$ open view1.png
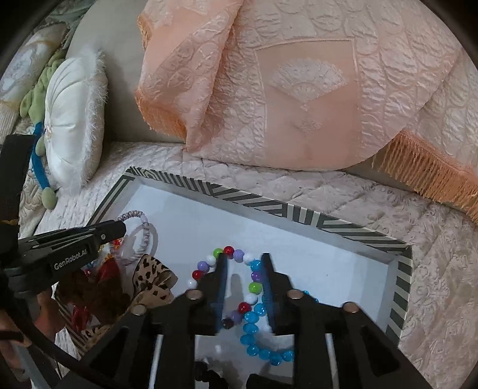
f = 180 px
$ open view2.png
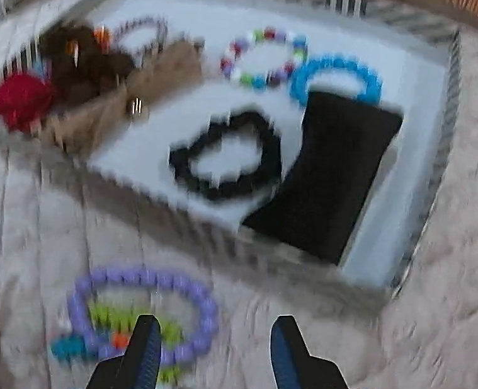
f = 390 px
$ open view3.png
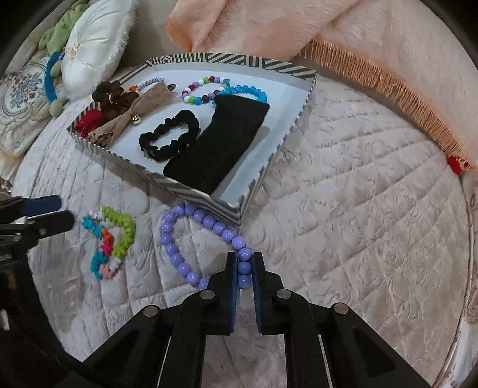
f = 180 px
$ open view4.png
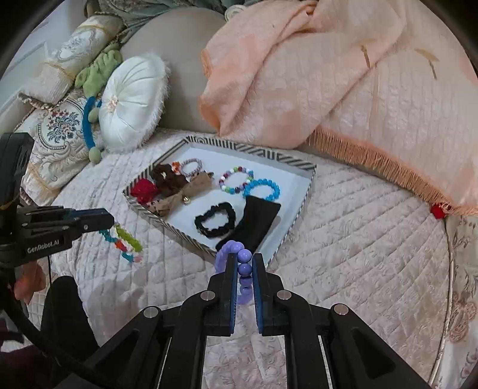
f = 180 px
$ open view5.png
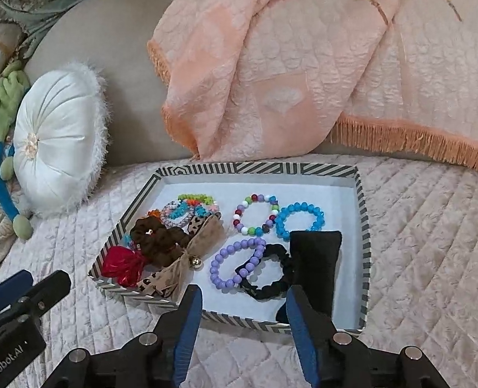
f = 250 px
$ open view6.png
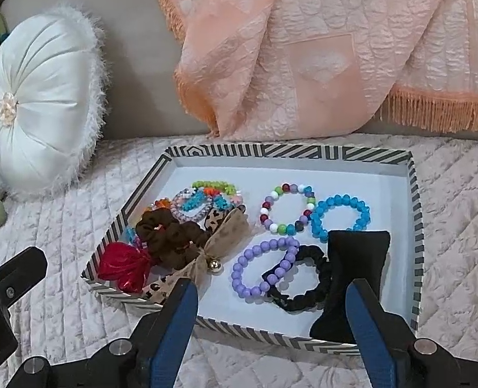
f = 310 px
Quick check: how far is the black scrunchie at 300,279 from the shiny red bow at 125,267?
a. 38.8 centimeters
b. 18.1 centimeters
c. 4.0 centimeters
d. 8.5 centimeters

b.

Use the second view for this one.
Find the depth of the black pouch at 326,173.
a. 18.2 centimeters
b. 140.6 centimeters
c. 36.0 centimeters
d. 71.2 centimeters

a.

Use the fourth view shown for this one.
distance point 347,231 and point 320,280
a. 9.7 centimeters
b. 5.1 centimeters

a.

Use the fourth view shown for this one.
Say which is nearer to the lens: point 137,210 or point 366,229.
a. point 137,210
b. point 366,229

b.

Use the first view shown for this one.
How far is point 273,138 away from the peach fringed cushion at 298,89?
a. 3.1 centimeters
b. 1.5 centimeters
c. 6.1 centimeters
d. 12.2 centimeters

c.

